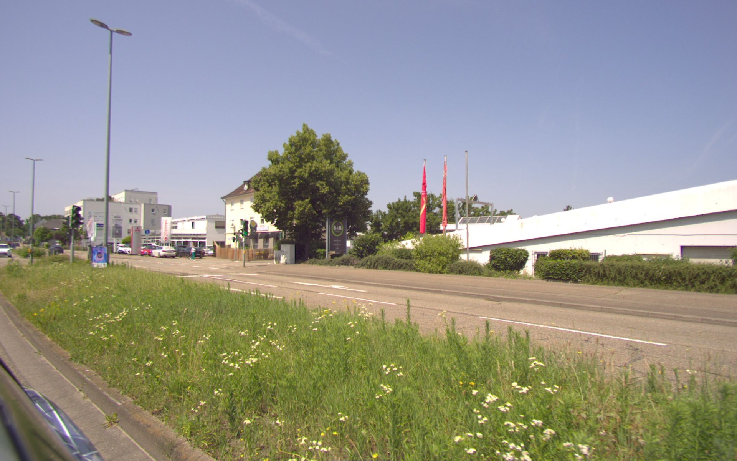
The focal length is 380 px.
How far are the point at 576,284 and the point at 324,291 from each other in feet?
31.5

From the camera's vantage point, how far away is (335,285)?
15793mm

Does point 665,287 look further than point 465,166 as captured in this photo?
No

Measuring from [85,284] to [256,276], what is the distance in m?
10.3

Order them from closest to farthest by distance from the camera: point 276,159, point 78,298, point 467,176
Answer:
point 78,298, point 467,176, point 276,159

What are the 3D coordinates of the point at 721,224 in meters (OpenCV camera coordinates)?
(18.01, -0.22, 19.22)

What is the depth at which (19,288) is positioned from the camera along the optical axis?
976 cm

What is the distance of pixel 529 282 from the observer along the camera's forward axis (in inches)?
605

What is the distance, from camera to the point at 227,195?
212ft

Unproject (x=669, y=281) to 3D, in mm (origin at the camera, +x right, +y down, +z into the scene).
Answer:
(10697, 1777, 13357)

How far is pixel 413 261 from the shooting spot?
21.3 meters

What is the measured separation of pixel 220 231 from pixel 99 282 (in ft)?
211

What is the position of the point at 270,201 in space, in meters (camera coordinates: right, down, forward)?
(-6.64, -1.96, 27.62)

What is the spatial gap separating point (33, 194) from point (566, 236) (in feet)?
167

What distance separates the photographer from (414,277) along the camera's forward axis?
58.9ft

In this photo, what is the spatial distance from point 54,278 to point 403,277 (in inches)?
508

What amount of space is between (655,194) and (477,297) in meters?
15.4

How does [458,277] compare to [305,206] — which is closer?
[458,277]

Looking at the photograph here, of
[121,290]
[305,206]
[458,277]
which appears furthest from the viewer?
[305,206]

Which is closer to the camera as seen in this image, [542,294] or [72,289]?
[72,289]

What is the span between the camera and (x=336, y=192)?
29.4 m

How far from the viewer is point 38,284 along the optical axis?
10.2 metres

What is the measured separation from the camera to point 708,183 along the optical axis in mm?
19408
